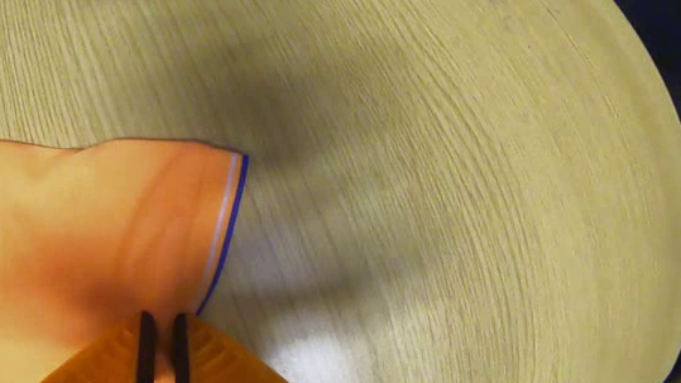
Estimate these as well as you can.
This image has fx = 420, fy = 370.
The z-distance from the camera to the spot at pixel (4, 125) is 11.4 cm.
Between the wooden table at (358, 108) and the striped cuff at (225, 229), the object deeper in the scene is the wooden table.
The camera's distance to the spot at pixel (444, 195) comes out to 15.4 cm.
